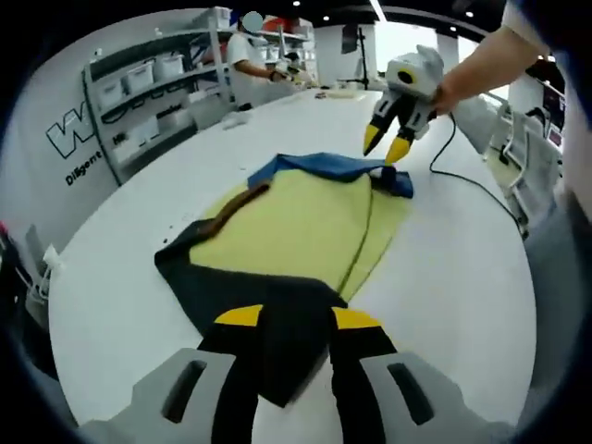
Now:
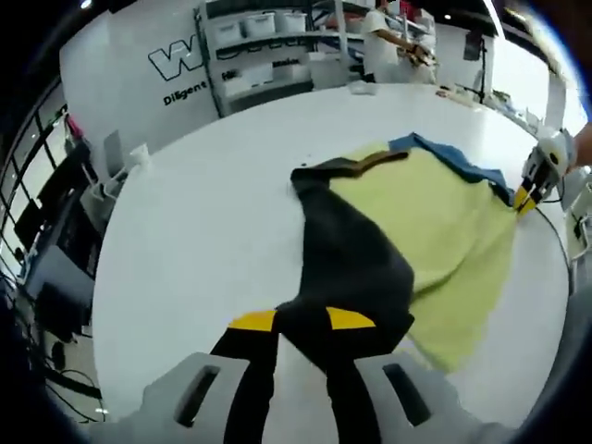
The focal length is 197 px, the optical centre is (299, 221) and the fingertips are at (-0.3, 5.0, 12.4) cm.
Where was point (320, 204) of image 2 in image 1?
[185, 282]
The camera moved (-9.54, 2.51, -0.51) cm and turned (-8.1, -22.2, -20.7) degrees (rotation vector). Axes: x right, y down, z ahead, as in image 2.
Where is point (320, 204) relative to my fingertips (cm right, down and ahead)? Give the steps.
In image 1: (185, 282)
Lens distortion: too large to triangulate
Estimated depth ≈ 25.4 cm
Right of the camera = (x - centre x) * depth / focal length = (320 - 299) * 25.4 / 197 = 2.7 cm
Down from the camera = (y - centre y) * depth / focal length = (204 - 221) * 25.4 / 197 = -2.2 cm
Offset = (right, down, depth) - fingertips = (2.7, -2.2, 25.4) - (-0.3, 5.0, 12.4) = (3.0, -7.2, 13.0) cm
Between the fingers? no
